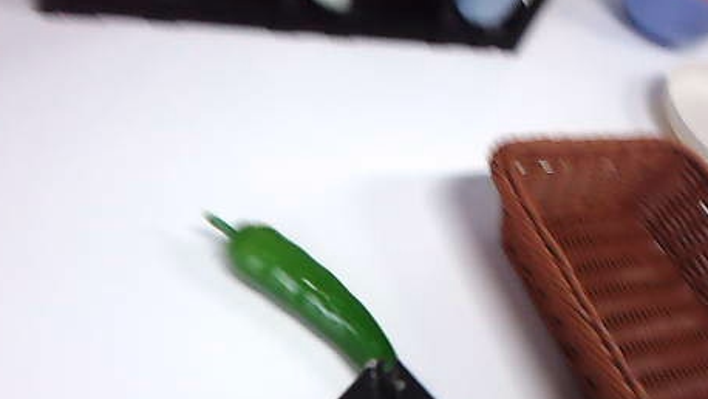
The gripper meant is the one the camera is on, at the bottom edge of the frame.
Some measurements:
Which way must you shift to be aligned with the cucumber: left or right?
left

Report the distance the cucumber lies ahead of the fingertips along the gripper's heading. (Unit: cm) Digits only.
22.2

